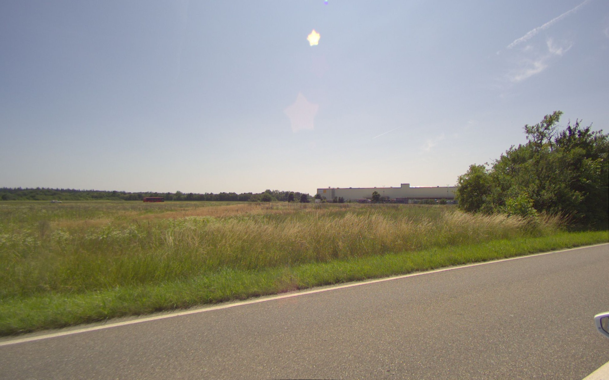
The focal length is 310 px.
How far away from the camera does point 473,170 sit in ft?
79.0

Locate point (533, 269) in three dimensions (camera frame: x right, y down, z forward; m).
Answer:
(4.90, 1.60, 6.76)

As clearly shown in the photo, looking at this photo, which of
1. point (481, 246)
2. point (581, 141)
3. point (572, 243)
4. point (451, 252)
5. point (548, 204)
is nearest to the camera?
point (451, 252)

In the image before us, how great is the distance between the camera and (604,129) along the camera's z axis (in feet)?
62.6

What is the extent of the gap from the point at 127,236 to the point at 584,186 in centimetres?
2411

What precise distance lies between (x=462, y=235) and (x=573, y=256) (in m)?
3.22

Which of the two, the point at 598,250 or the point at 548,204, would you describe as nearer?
the point at 598,250

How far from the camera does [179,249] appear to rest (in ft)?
26.3

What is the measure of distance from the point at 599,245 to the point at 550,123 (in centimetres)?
1561

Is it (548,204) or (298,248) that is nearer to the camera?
(298,248)

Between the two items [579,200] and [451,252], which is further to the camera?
[579,200]

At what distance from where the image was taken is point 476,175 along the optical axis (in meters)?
23.6

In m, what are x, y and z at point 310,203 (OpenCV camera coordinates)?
(0.52, 1.81, 51.53)

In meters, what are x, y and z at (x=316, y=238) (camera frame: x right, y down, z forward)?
(0.25, 1.18, 8.25)

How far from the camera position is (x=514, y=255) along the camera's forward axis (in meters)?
8.68

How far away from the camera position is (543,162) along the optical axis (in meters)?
18.0

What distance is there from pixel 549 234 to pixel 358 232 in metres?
9.41

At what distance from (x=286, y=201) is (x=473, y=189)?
31156 millimetres

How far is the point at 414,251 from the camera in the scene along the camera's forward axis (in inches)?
339

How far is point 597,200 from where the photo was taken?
19.0 meters

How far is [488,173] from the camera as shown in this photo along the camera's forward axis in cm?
2325

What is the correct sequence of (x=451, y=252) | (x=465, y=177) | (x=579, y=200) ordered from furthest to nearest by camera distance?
(x=465, y=177) → (x=579, y=200) → (x=451, y=252)

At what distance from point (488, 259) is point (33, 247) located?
43.9 ft
